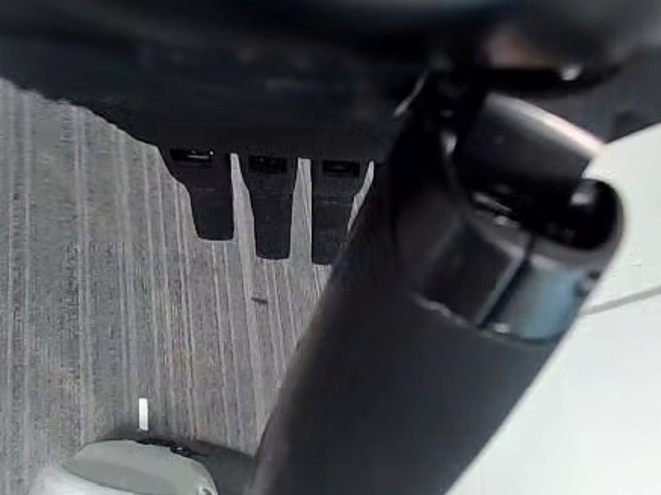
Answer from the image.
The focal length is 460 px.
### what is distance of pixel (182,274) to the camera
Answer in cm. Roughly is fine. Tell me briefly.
Seen from the camera, pixel (182,274) lies at a depth of 66 cm.

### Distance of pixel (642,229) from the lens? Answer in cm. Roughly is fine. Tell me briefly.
From where the picture was taken, pixel (642,229) is about 42 cm away.

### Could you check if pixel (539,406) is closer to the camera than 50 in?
yes

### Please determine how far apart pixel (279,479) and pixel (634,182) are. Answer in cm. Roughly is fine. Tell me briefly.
Pixel (279,479) and pixel (634,182) sit about 47 cm from each other.

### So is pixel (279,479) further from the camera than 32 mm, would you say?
yes

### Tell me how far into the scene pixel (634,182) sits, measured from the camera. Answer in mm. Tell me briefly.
Seen from the camera, pixel (634,182) lies at a depth of 431 mm.

